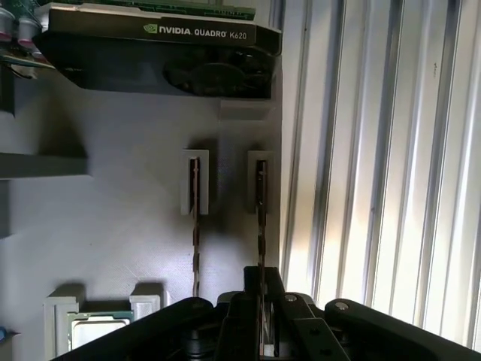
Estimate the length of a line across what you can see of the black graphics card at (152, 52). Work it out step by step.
Real size ~ 9.1 cm
Opposite edges: (34, 42), (275, 63)
Size in pixels = sqrt((275 - 34)**2 + (63 - 42)**2) = 242 px
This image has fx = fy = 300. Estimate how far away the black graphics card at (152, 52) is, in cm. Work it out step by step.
Distance = focal length * real size / size in pixels = 300 * 9.1 / 242 = 11.3 cm
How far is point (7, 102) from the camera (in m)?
0.16
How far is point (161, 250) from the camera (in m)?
0.18
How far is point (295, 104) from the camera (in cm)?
18.6
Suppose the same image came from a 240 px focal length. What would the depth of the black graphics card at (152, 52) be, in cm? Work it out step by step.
Distance = focal length * real size / size in pixels = 240 * 9.1 / 242 = 9.0 cm
